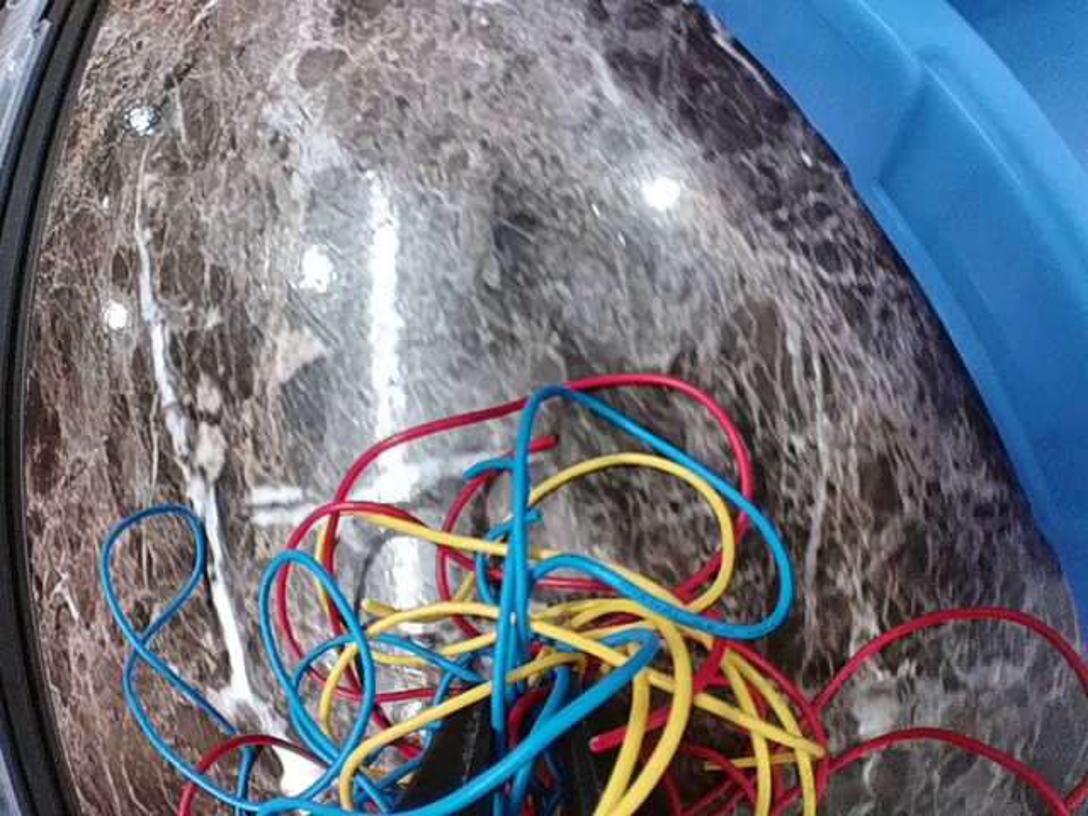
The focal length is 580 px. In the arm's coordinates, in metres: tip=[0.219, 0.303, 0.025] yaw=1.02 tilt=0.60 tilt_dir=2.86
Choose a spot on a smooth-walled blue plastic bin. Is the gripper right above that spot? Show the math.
Smooth-walled blue plastic bin: at (949, 106)
Going straight down, the gripper lands at: (543, 679)
Error right in the picture ≈ 0.063 m
Error up in the picture ≈ 0.085 m
Picture right, in the arm's axes = (cos(yaw), sin(yaw)) = (cos(1.02), sin(1.02)) = (0.523, 0.852)
Picture up, in the arm's axes = (-sin(yaw), cos(yaw)) = (-0.852, 0.523)
Move = error right × picture right + error up × picture up = 0.063 × (0.523, 0.852) + 0.085 × (-0.852, 0.523) = (-0.039, 0.098) m
Target = tip + move = (0.219, 0.303) + (-0.039, 0.098) = (0.180, 0.401) m
Distance to move = √((-0.039)² + 0.098²) = 0.105 m
Lined up (within 0.02 m)? 0.105 ≥ 0.02, so no
